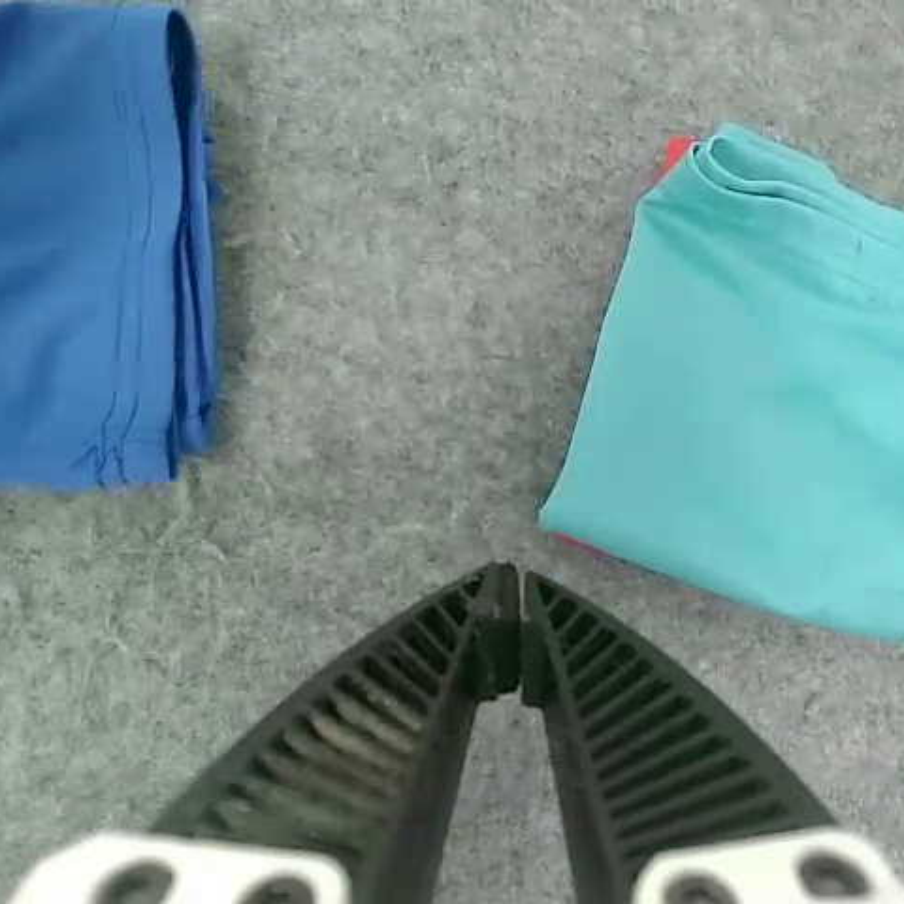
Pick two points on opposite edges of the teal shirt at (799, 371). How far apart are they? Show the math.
Physical size ≈ 15.4 cm
Edges: (729, 595), (855, 193)
Size in the image = sqrt((855 - 729)^2 + (595 - 193)^2) = 421 px
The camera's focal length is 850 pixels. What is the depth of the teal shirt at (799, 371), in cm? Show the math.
Depth = focal length * physical size / size in the image = 850 * 15.4 / 421 = 31.1 cm
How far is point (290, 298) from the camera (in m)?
0.303
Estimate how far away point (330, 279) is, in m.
0.307
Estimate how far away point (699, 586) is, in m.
0.297
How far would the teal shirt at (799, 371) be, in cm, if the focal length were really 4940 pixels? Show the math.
Depth = focal length * physical size / size in the image = 4940 * 15.4 / 421 = 180.7 cm
